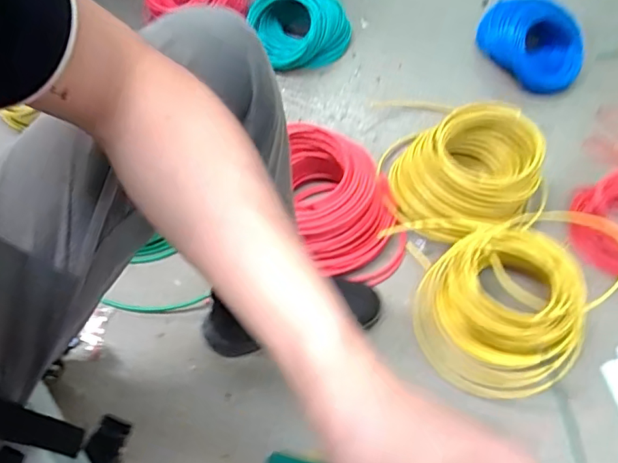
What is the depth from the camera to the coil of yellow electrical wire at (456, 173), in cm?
89.1
